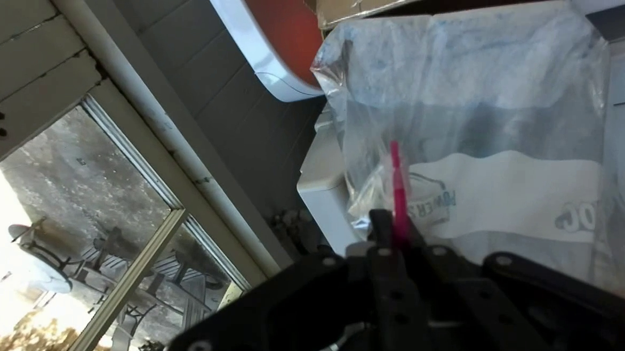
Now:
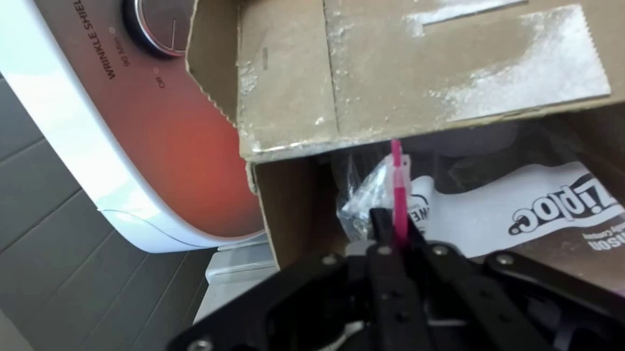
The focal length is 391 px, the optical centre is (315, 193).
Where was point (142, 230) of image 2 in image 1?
[280, 86]
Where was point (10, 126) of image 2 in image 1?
[195, 37]
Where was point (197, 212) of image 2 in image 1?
[305, 73]
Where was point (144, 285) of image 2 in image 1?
[278, 144]
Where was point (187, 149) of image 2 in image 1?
[298, 37]
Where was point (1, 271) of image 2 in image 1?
[204, 124]
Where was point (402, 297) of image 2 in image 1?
on the gripper
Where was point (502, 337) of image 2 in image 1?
on the gripper
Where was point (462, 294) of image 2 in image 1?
on the gripper
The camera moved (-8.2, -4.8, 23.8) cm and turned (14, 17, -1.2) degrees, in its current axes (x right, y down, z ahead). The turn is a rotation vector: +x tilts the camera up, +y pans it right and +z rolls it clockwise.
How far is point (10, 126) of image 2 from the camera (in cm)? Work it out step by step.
Match in image 1: (195, 37)
Lens distortion: small
With the camera's turn undone = (195, 37) rotated by (-14, -17, 1.2) degrees = (68, 122)
Parallax in x = 68 - 10 = 58 px
Pixels from centre = 68 - 315 = -247 px
Depth = (focal length × move right - pixels from centre × move ahead) / parallax = (391 × (-8.2) - (-247) × 23.8) / 58 = (-3206.2 - (-5878.6)) / 58 = 2672.4 / 58 = 46.1 cm
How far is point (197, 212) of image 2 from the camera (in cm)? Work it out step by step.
Match in image 1: (305, 73)
Lens distortion: small
With the camera's turn undone = (305, 73) rotated by (-14, -17, 1.2) degrees = (189, 168)
Parallax in y = 168 - 212 = -44 px
Pixels from centre = 168 - 193 = -25 px
Depth = (focal length × move down - pixels from centre × move ahead) / parallax = (391 × (-4.8) - (-25) × 23.8) / (-44) = (-1876.8 - (-595)) / (-44) = -1281.8 / (-44) = 29.1 cm
